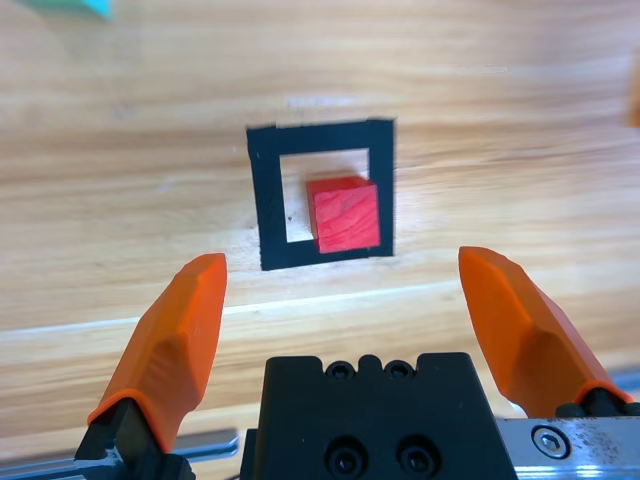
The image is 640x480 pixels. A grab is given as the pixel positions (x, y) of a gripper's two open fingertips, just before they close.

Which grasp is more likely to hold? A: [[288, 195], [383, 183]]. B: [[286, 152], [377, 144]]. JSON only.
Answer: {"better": "A", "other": "misses"}

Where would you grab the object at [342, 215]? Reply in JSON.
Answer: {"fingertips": [[295, 215], [381, 203]]}

